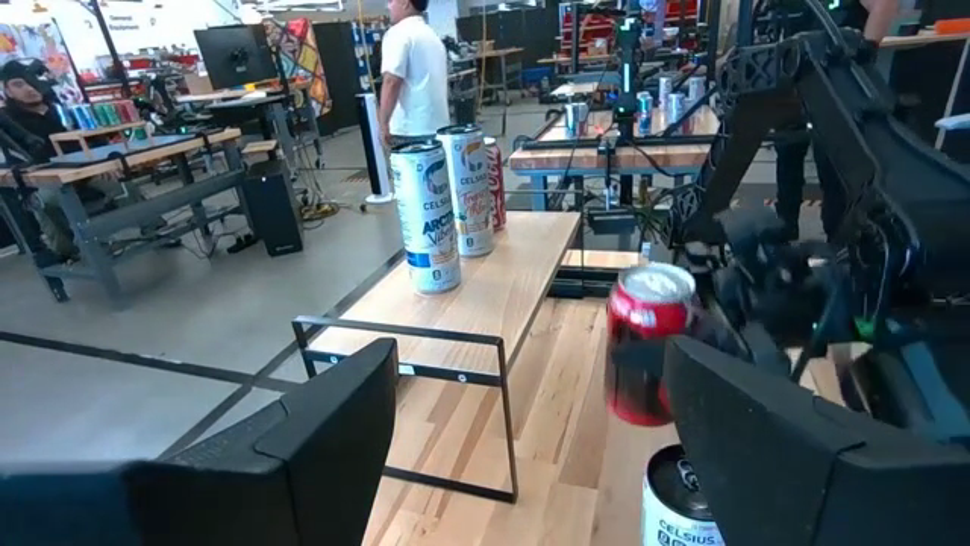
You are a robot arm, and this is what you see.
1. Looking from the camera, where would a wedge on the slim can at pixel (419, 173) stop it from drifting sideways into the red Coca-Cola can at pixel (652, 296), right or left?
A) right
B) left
A
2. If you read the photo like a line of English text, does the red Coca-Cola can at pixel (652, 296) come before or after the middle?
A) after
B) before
A
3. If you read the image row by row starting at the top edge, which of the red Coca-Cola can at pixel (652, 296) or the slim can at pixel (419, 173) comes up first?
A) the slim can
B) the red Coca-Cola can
A
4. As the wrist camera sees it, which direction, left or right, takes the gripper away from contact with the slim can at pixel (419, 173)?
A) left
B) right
B
